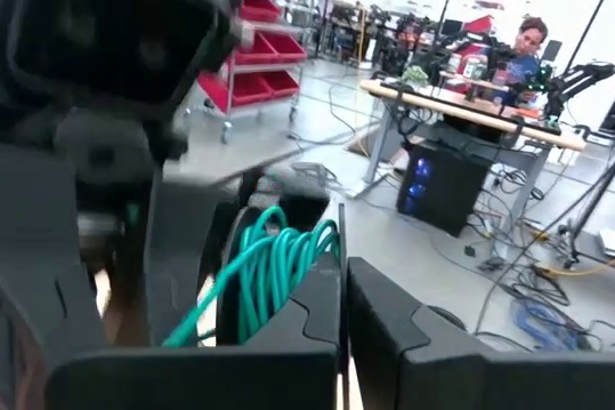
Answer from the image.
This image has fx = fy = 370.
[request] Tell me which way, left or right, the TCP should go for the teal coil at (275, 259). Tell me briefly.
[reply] To center on the teal coil at (275, 259), the arm must translate left.
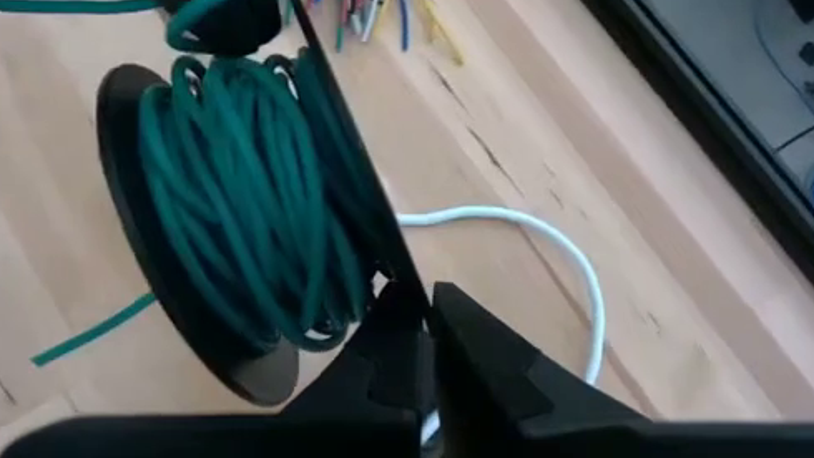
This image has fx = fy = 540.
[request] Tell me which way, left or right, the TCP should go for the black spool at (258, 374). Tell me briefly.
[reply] To center on the black spool at (258, 374), the arm must translate left.
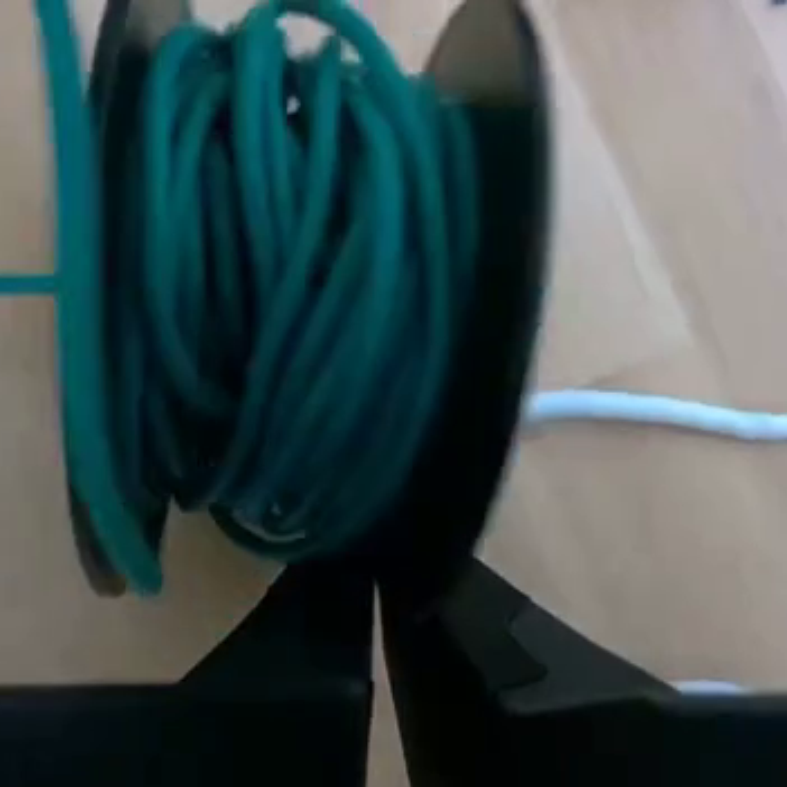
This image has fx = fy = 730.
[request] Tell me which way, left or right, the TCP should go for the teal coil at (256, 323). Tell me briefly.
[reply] To center on the teal coil at (256, 323), the arm must translate left.
